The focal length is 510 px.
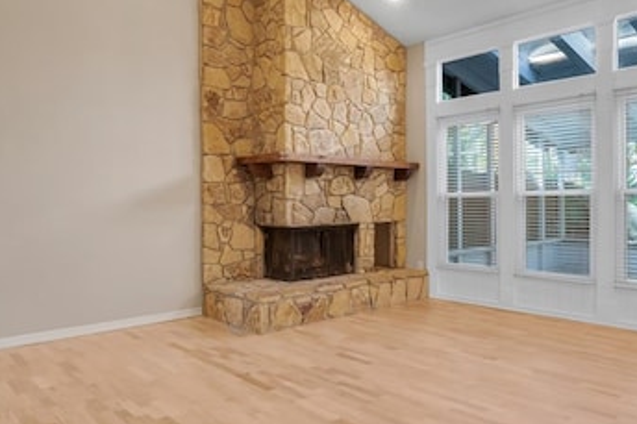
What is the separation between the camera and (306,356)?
12.3 ft

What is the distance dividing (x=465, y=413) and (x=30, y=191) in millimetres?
3771

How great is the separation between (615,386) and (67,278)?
4.25m

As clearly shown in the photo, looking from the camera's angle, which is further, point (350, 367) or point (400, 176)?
point (400, 176)

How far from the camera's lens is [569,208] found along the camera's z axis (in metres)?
4.49

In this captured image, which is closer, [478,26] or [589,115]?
[589,115]

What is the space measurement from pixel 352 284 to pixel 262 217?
3.90ft

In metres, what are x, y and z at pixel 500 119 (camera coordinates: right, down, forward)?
(1.92, -0.97, 5.07)

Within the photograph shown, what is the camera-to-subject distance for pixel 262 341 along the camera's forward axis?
165 inches

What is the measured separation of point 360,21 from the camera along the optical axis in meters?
5.73

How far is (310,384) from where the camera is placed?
317 cm

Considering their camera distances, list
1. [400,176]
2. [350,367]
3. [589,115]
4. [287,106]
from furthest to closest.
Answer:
1. [400,176]
2. [287,106]
3. [589,115]
4. [350,367]

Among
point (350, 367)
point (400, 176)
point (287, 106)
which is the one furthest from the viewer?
point (400, 176)

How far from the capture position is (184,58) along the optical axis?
17.2 feet

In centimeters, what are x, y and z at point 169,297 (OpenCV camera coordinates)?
(-134, 80, 513)

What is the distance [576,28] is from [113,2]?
4.16m

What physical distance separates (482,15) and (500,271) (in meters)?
2.64

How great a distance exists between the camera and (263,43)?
5.43 m

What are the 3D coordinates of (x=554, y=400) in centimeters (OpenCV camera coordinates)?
(132, 105, 264)

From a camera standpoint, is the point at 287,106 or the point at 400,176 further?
the point at 400,176

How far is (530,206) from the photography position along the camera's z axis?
4.85 meters

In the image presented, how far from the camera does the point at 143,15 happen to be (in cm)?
502

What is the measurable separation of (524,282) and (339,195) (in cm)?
216
